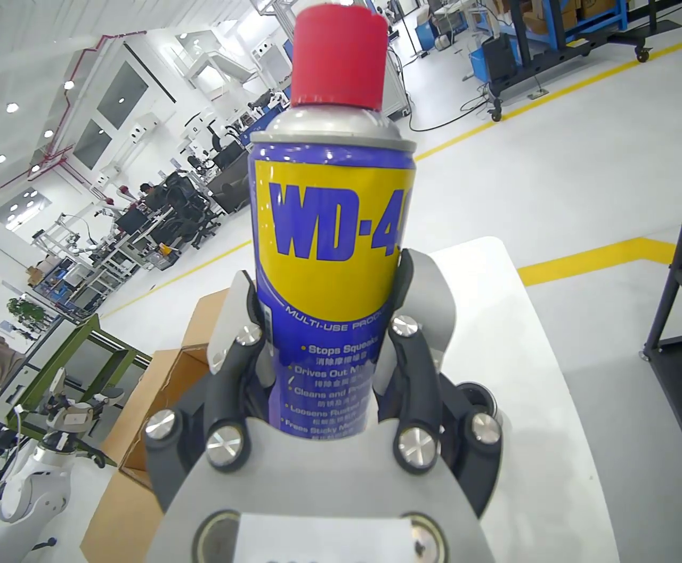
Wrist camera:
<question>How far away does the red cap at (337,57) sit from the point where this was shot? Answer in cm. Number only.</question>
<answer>7.3</answer>
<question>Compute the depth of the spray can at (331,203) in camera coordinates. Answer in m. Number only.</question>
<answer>0.074</answer>
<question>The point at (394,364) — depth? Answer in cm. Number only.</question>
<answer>8.2</answer>
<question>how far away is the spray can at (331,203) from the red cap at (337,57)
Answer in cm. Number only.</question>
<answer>4.4</answer>
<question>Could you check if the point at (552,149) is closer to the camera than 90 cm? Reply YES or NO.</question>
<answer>NO</answer>
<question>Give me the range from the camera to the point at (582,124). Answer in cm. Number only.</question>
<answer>139.0</answer>
